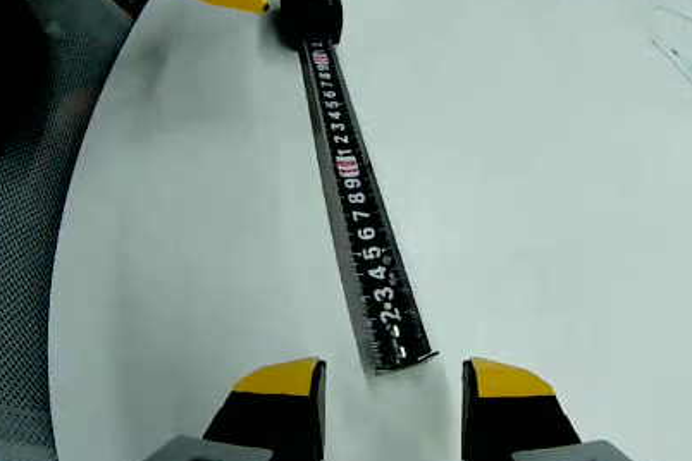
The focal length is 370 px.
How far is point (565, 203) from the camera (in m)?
0.196
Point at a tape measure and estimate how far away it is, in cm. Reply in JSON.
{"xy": [388, 327], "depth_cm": 14.0}
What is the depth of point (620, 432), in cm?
12.3
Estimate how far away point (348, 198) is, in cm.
17.8
